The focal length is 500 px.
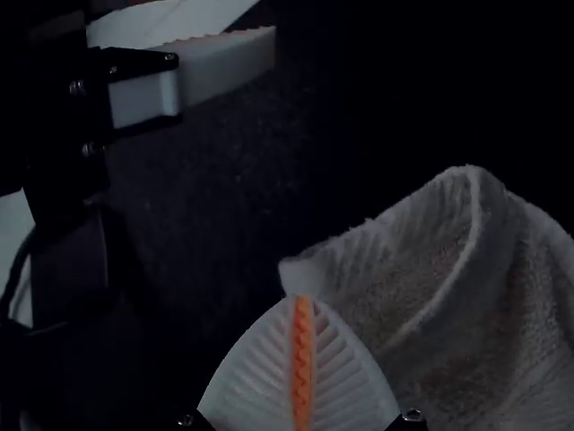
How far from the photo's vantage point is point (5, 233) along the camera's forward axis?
494mm

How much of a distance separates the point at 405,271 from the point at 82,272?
0.889 ft

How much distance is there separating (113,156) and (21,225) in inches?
6.71

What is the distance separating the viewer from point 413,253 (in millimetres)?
156

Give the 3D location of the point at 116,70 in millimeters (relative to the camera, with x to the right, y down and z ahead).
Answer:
(-49, -42, 122)

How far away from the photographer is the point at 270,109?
0.300 m

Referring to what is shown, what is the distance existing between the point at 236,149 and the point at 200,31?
0.182 meters

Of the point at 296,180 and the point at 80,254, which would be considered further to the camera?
the point at 80,254

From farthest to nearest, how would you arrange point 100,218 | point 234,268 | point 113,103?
point 100,218 > point 234,268 > point 113,103

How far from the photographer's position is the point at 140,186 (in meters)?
0.347

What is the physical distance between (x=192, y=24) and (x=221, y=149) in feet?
0.660

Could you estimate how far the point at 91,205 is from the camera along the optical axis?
0.373 meters

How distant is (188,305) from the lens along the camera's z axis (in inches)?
10.38

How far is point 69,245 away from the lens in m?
0.372

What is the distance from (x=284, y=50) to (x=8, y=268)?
0.363 m

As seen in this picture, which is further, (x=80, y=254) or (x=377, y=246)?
(x=80, y=254)

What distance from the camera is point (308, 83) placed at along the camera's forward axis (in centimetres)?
29.2

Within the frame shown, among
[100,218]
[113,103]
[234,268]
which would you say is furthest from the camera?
[100,218]

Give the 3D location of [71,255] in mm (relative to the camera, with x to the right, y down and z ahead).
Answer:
(-179, 25, 363)

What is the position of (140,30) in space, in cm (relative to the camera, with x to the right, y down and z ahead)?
(-18.1, -22.9, 52.1)

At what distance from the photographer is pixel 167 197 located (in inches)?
12.59

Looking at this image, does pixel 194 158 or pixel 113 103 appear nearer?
pixel 113 103

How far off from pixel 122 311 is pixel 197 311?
0.228ft
